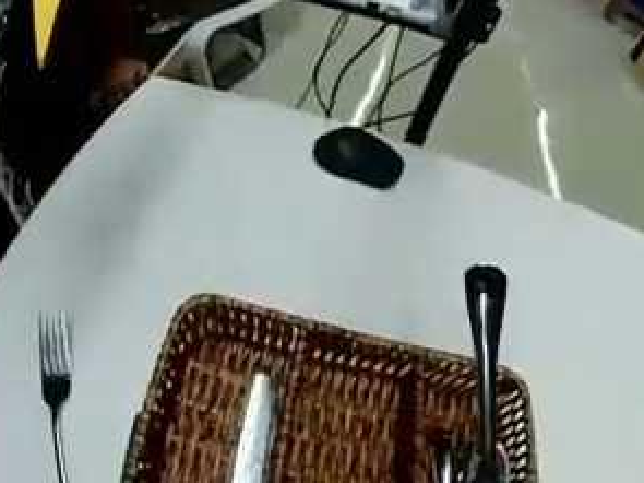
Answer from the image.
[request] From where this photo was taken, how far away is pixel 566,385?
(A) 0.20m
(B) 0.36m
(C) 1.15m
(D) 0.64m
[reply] B
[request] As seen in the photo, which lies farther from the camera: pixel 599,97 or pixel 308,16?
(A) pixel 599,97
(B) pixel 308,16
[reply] A
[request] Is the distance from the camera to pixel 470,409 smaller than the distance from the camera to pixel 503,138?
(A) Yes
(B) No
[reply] A
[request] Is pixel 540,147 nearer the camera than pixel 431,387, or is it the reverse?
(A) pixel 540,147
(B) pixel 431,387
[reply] B
